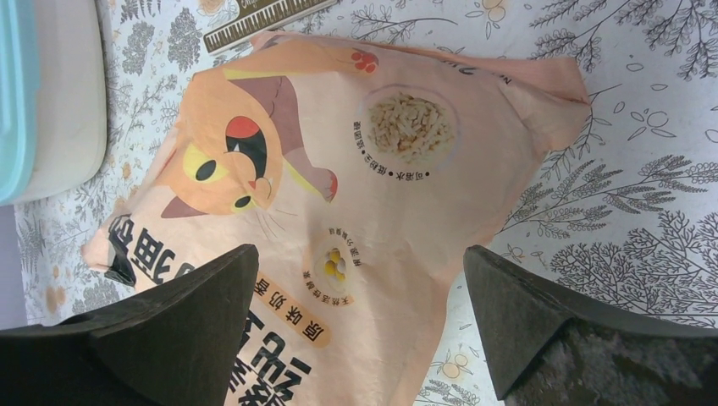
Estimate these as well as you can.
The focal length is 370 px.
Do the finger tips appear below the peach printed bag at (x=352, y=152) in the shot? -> yes
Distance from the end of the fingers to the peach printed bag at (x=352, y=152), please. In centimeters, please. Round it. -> 5 centimetres
